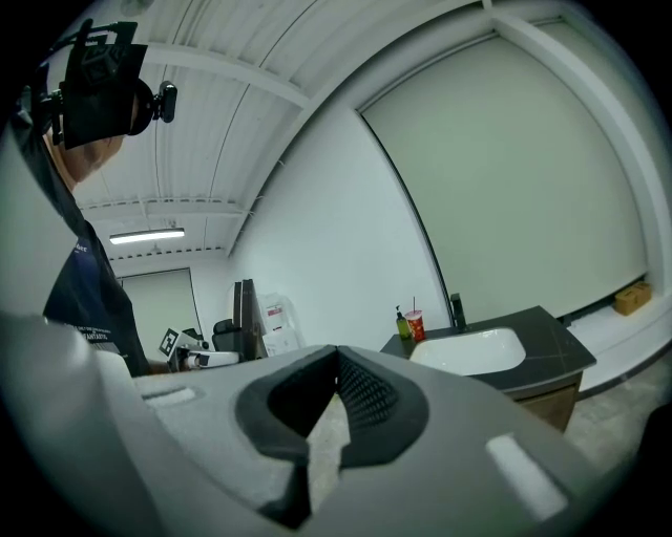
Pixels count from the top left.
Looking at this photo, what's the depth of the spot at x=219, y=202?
Approximately 2.05 m.
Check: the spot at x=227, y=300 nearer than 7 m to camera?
yes
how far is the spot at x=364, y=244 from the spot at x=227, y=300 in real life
Approximately 3.51 m.
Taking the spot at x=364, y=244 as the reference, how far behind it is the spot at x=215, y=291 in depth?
by 2.15 m
